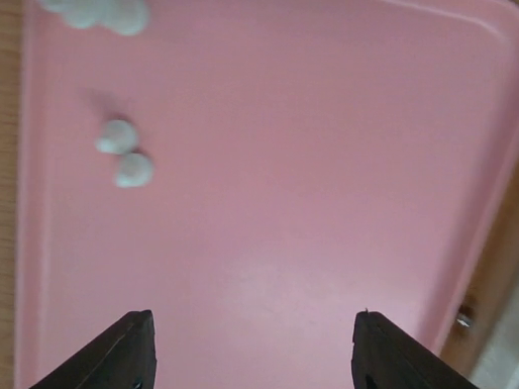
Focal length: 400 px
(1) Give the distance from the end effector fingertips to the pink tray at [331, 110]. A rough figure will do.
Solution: It's 12 cm.
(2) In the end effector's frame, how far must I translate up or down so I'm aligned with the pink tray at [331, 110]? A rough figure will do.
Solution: Move the gripper 3 cm up.
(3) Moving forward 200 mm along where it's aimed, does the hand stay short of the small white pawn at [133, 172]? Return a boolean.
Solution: false
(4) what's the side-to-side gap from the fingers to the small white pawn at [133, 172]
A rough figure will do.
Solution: Should be 6 cm to the left.
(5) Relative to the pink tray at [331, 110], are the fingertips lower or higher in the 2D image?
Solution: In the 2D image, the fingertips appear lower than the pink tray at [331, 110].
